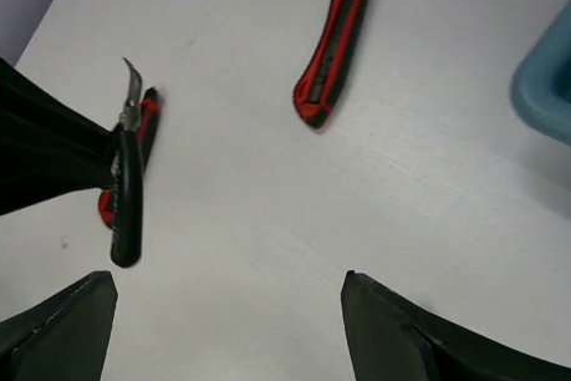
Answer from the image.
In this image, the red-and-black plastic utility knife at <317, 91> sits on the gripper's right.
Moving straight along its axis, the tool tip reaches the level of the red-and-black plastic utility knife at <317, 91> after 27.9 centimeters.
